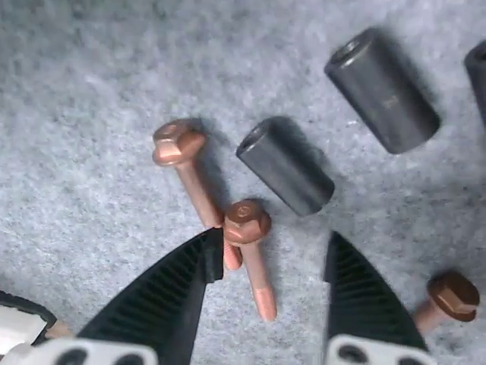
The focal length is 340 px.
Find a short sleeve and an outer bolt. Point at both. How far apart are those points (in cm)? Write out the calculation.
Short sleeve: at (285, 177), depth ≈ 11.6 cm
Outer bolt: at (448, 299), depth ≈ 13.9 cm
Difference across the image ≈ 8.4 cm
Depth difference = 13.9 - 11.6 = 2.3 cm
Distance = √(difference across the image² + depth difference²) = √(8.4² + 2.3²) = 8.7 cm
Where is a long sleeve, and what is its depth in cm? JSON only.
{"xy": [383, 91], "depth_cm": 9.5}
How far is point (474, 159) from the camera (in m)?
0.12
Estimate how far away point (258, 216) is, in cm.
13.5
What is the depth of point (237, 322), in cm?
19.6
